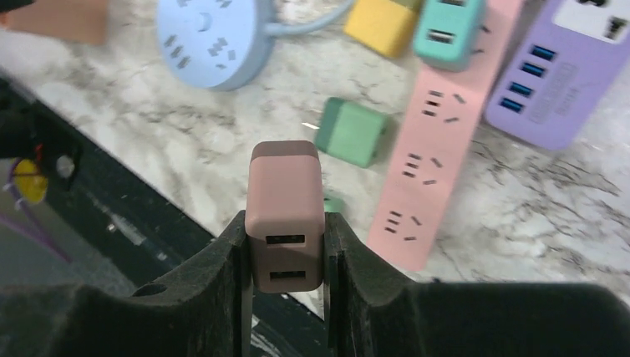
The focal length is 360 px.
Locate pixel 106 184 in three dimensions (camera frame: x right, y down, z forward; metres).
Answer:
(-0.249, 0.007, 0.425)

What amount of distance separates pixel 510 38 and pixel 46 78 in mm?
512

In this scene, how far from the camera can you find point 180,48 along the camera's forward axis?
30.8 centimetres

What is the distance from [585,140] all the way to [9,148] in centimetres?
58.3

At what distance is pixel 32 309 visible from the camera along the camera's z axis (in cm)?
3.2

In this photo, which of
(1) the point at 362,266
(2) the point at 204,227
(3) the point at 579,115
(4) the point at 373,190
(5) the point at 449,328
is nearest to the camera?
(5) the point at 449,328

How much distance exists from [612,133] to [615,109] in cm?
1.4

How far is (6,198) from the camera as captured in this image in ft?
1.73

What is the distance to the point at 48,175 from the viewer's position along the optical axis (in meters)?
0.47

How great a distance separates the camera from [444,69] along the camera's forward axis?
0.730ft

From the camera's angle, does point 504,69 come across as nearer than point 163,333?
No

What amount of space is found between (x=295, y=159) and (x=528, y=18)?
18.8 centimetres

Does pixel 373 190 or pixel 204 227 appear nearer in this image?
pixel 373 190

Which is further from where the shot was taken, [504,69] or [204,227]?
[204,227]

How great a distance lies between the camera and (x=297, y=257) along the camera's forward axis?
0.12 metres

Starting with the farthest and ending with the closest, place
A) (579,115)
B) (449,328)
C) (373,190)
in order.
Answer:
(373,190)
(579,115)
(449,328)

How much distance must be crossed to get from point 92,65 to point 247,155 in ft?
0.76

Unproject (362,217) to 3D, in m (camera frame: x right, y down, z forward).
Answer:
(0.038, 0.032, 0.293)

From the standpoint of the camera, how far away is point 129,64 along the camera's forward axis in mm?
377

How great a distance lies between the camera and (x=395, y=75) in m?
0.26

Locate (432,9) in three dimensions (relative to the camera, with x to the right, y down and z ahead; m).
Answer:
(0.058, -0.084, 0.179)

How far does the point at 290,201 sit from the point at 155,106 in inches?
12.12

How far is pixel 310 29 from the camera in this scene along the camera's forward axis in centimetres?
26.5
